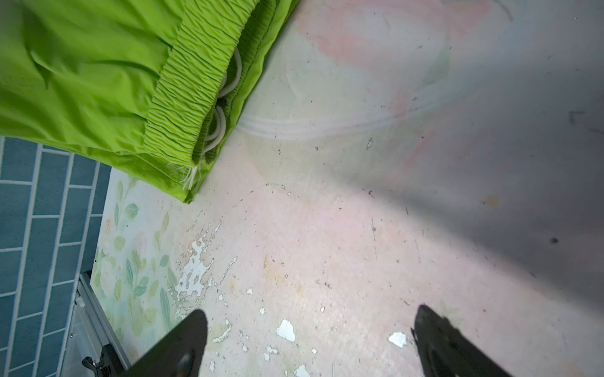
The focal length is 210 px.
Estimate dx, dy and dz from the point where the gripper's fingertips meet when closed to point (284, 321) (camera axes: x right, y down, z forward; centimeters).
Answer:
(-2.0, 6.2, 10.7)

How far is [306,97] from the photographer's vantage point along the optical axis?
0.20 m

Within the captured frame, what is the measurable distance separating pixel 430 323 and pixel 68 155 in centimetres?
62.4

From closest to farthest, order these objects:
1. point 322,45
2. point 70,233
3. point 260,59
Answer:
1. point 322,45
2. point 260,59
3. point 70,233

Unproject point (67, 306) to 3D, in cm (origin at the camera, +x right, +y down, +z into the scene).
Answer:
(-55.4, 24.1, 49.0)

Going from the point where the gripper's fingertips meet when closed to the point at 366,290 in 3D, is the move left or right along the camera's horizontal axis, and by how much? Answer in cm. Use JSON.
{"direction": "right", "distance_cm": 4.7}

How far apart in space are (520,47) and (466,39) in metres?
0.03

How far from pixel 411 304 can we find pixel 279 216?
0.13m

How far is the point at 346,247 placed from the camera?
175 millimetres

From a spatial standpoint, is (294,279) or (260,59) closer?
(294,279)

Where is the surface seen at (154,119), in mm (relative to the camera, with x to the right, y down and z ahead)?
(-137, -64, 191)

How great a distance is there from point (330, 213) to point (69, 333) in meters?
0.73

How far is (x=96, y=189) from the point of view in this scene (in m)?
0.47

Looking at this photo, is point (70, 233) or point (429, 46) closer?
point (429, 46)

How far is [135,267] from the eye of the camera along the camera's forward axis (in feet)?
1.17

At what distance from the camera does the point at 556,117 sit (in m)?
0.12

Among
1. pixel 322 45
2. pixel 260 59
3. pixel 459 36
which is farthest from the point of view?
pixel 260 59

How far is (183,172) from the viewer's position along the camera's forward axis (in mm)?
255

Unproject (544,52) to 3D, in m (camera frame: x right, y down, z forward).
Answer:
(0.135, -0.077, 0.121)

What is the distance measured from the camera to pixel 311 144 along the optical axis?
0.20 meters

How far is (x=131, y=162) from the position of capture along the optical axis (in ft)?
0.78

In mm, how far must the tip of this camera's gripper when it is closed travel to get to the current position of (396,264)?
90

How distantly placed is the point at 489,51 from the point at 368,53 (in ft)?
0.26

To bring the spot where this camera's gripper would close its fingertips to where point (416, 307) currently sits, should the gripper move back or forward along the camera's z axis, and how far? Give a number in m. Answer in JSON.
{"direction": "forward", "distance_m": 0.053}

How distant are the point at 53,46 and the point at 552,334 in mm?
377

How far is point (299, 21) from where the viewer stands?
0.21 metres

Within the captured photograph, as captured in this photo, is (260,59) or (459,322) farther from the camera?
(260,59)
